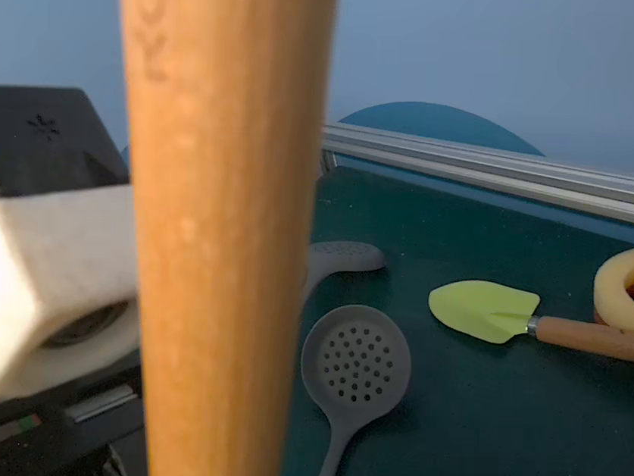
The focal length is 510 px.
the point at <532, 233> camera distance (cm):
66
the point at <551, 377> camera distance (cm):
50
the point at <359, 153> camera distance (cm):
79
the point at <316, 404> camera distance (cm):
49
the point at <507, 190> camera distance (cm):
65
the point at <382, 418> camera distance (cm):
49
